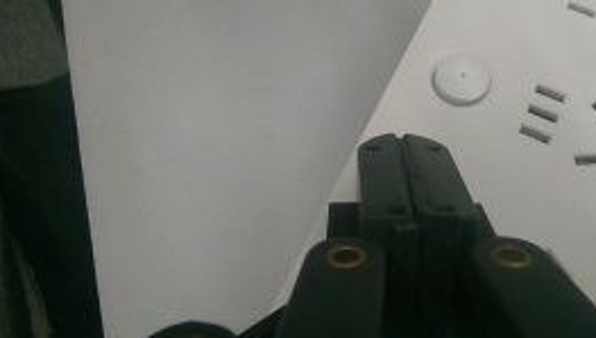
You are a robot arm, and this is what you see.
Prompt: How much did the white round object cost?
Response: Can't tell from the photo

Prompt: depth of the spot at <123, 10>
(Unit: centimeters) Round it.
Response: Approx. 18 cm

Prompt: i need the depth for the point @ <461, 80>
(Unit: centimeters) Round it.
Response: Approx. 12 cm

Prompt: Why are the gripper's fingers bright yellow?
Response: They aren't yellow; they're black

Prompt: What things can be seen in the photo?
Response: A black gripper, a white round object, small grey pieces and pale sheets

